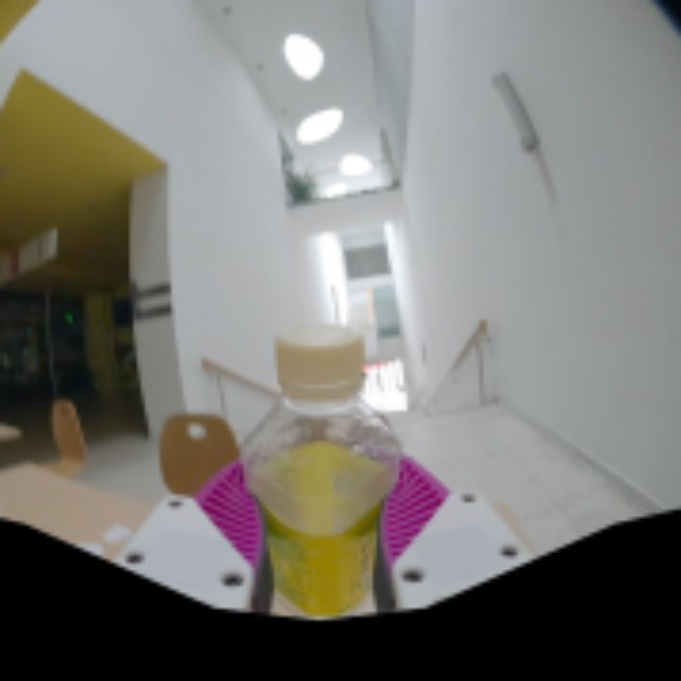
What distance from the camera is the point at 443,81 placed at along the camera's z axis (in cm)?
274.6

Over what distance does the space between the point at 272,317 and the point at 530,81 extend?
16.873 ft

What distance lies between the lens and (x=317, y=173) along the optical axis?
857.3 cm

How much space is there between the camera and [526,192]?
77.23 inches

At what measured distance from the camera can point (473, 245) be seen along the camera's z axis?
3.39 meters

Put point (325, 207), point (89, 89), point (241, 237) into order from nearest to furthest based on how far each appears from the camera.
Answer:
point (89, 89) < point (241, 237) < point (325, 207)

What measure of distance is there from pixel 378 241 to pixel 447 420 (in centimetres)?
611.0

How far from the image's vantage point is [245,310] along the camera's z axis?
4755mm

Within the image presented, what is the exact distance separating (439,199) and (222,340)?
3.54 m

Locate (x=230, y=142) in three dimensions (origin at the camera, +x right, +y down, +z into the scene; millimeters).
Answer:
(-1816, -3298, 4642)

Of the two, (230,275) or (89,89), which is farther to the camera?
(230,275)

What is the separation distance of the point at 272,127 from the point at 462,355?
6.92 meters

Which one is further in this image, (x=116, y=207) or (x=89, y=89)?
(x=116, y=207)

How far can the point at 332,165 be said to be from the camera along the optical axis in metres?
8.51

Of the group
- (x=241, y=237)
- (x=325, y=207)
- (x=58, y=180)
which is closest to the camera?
(x=58, y=180)

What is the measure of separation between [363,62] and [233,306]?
6.55m

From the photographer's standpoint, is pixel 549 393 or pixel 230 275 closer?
pixel 549 393

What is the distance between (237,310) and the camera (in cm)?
451.4

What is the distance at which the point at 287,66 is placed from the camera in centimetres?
559.7

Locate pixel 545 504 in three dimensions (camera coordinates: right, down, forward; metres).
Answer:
(1.080, 0.868, 1.315)

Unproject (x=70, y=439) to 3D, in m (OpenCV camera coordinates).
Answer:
(-1.570, 0.625, 1.399)

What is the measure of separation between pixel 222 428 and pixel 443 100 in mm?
3969

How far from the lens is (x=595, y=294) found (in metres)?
1.43
